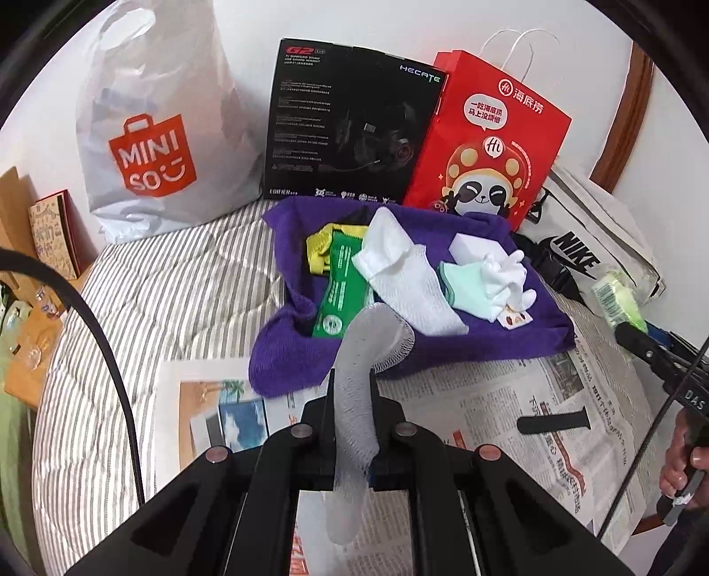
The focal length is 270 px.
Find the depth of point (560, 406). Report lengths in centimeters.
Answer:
23 centimeters.
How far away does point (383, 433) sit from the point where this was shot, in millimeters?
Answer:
78 millimeters.
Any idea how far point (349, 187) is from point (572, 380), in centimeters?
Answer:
41 centimeters.
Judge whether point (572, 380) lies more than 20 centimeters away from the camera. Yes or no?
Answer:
Yes.
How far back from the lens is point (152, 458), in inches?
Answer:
5 inches.
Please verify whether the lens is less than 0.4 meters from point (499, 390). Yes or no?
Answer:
Yes.
